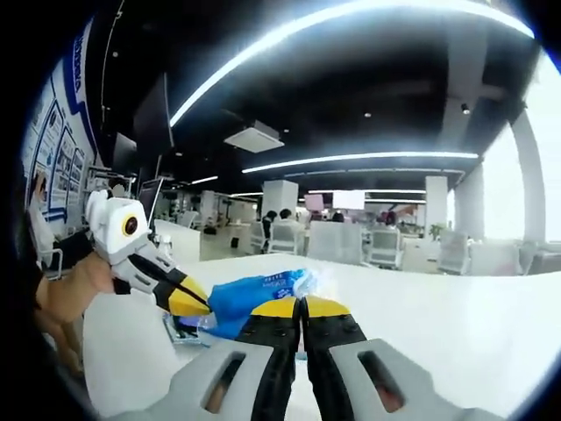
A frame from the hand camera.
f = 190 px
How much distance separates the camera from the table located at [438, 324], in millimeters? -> 310 mm
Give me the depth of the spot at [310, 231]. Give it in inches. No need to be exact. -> 63 in
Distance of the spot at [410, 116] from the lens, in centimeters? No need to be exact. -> 245 cm
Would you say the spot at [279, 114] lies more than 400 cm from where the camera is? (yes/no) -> no
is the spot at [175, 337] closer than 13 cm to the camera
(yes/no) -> no
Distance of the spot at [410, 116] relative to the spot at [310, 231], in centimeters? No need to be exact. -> 270 cm
